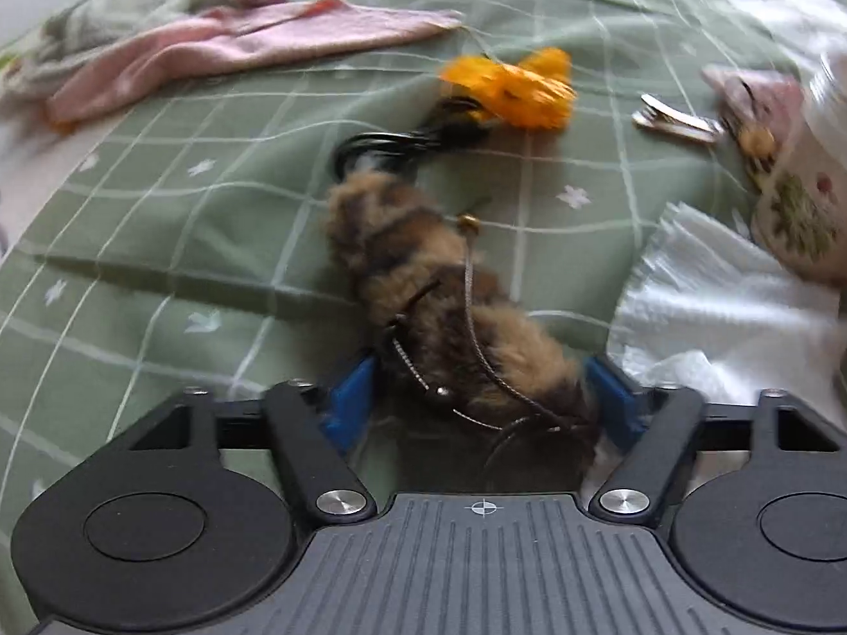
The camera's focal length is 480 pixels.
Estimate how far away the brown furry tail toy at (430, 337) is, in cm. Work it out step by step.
Real size ≈ 4.2 cm
Edge pixels: (394, 370), (497, 279)
Size in the image = √((497 − 394)² + (370 − 279)²) = 137 px
Distance = focal length × real size / size in the image = 480 × 4.2 / 137 = 14.7 cm
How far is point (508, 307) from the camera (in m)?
0.141
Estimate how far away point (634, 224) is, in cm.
20.8
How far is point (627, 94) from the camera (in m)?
0.288
